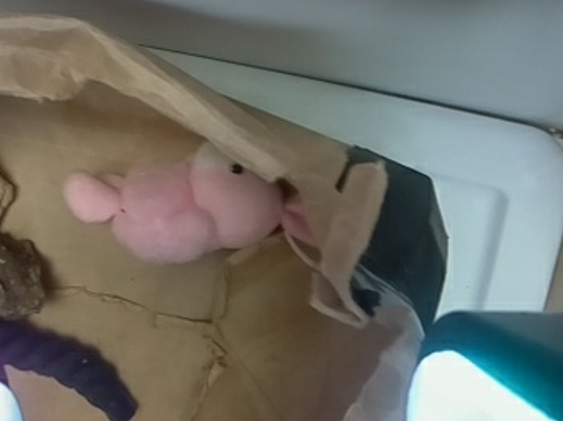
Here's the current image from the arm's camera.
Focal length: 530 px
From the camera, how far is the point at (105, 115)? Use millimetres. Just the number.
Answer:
194
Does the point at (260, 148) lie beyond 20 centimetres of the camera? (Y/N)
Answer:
N
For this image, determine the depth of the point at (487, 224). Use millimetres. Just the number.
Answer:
219
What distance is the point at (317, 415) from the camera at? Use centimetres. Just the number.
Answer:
22.7
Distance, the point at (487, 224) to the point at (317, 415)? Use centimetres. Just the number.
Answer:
10.3
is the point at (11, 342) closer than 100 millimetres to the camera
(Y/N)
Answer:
N
